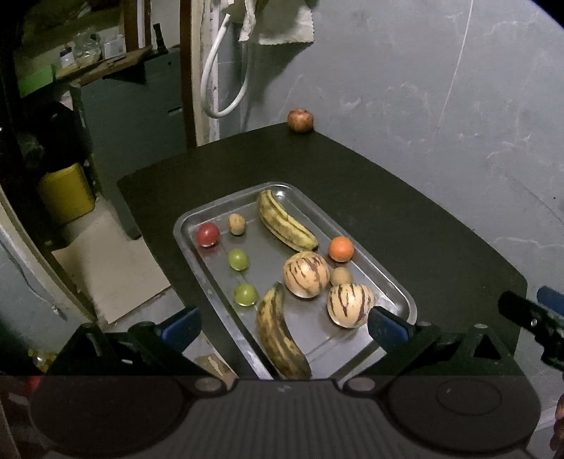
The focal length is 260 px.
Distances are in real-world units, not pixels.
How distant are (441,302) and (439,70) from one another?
0.394m

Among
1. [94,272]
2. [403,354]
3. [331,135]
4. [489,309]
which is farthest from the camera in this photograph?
[94,272]

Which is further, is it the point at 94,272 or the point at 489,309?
the point at 94,272

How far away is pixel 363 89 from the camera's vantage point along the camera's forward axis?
46.7 centimetres

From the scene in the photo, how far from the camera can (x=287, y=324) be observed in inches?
10.96

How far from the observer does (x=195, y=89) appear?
0.679 metres

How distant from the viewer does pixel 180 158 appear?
19.09 inches

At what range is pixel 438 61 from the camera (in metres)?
0.319

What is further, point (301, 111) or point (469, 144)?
point (301, 111)

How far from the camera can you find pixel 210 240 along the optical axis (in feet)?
1.076

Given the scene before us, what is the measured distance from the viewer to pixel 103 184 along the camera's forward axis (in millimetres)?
962

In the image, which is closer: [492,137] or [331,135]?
[492,137]

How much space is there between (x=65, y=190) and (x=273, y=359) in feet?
5.354

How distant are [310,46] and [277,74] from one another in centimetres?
14.3

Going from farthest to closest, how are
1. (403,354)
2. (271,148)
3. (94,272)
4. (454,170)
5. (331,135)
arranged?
(94,272), (331,135), (271,148), (454,170), (403,354)

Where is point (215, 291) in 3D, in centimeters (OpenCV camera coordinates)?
(-7.8, 5.4, 28.4)

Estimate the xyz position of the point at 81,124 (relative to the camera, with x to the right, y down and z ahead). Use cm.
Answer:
(-91.1, -53.4, 81.3)

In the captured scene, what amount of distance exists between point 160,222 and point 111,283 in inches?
38.93

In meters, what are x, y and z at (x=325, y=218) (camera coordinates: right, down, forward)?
(0.060, -0.037, 0.377)

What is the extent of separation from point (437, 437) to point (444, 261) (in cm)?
40.1

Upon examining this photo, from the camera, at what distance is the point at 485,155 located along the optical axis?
344mm

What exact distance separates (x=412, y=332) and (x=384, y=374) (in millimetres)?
41

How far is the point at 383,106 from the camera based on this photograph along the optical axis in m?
0.456
